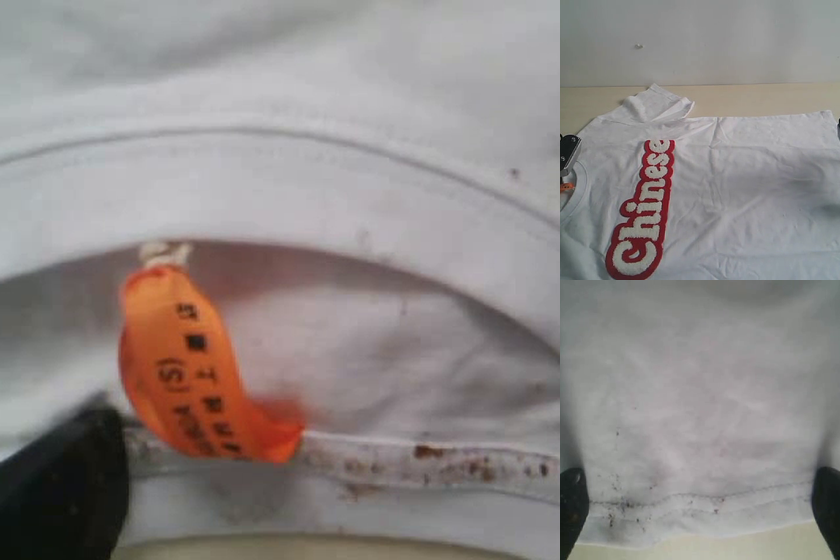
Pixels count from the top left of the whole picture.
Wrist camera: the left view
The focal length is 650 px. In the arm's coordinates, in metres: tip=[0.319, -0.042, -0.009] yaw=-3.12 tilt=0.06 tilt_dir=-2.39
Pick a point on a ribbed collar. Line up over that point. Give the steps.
Ribbed collar: pixel (392, 198)
Going straight down, the gripper lands at: (385, 458)
Gap right in the picture ≈ 0.001 m
Gap up in the picture ≈ 0.048 m
Picture right, in the arm's axes = (cos(yaw), sin(yaw)) = (cos(-3.12), sin(-3.12)) = (-1.000, -0.022)
Picture up, in the arm's axes = (-sin(yaw), cos(yaw)) = (0.022, -1.000)
Move = gap right * picture right + gap up * picture up = 0.001 * (-1.000, -0.022) + 0.048 * (0.022, -1.000) = (0.000, -0.048) m
Goal = tip + move = (0.319, -0.042) + (0.000, -0.048) = (0.319, -0.090) m
Length of the move = sqrt(0.000^2 + (-0.048)^2) = 0.048 m
Lined up to begin with (within 0.02 m)? 0.048 >= 0.02, so no
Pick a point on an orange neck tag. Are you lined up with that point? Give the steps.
Orange neck tag: pixel (181, 368)
Going straight down, the gripper lands at: (385, 458)
Gap right in the picture ≈ -0.030 m
Gap up in the picture ≈ 0.027 m
Picture right, in the arm's axes = (cos(yaw), sin(yaw)) = (cos(-3.12), sin(-3.12)) = (-1.000, -0.022)
Picture up, in the arm's axes = (-sin(yaw), cos(yaw)) = (0.022, -1.000)
Move = gap right * picture right + gap up * picture up = -0.030 * (-1.000, -0.022) + 0.027 * (0.022, -1.000) = (0.031, -0.026) m
Goal = tip + move = (0.319, -0.042) + (0.031, -0.026) = (0.350, -0.068) m
Length of the move = sqrt(0.031^2 + (-0.026)^2) = 0.040 m
Lined up (within 0.02 m)? 0.040 >= 0.02, so no
